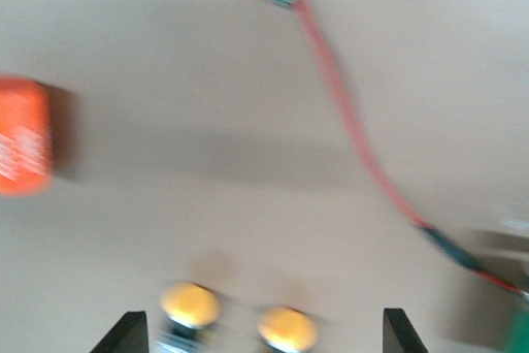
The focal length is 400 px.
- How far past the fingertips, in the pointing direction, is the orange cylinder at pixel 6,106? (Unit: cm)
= 12.4
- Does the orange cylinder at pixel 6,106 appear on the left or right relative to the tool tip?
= left
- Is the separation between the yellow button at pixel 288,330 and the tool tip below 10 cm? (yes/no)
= No
